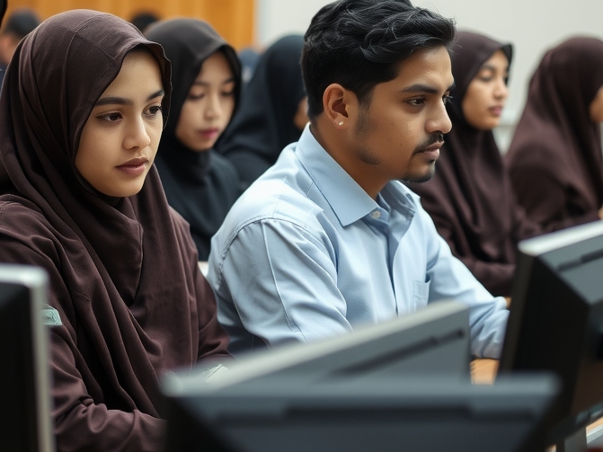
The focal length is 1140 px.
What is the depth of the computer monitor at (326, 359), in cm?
107.1
